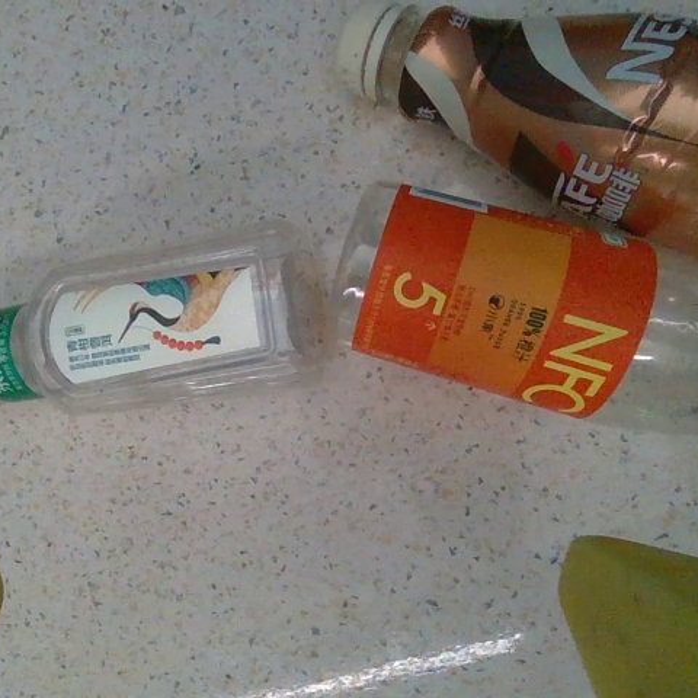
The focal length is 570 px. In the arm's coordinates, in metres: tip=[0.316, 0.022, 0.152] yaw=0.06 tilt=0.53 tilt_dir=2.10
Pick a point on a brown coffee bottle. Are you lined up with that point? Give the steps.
Brown coffee bottle: at (605, 109)
Where the gripper would land: (368, 442)
Offset right in the picture ~ 0.073 m
Offset up in the picture ~ 0.102 m
Picture right, in the arm's axes = (cos(yaw), sin(yaw)) = (cos(0.06), sin(0.06)) = (0.998, 0.060)
Picture up, in the arm's axes = (-sin(yaw), cos(yaw)) = (-0.060, 0.998)
Move = offset right * picture right + offset up * picture up = 0.073 * (0.998, 0.060) + 0.102 * (-0.060, 0.998) = (0.067, 0.106) m
New position = tip + move = (0.316, 0.022) + (0.067, 0.106) = (0.383, 0.128) m
Length of the move = sqrt(0.067**2 + 0.106**2) = 0.125 m
Lined up (within 0.02 m)? 0.125 >= 0.02, so no
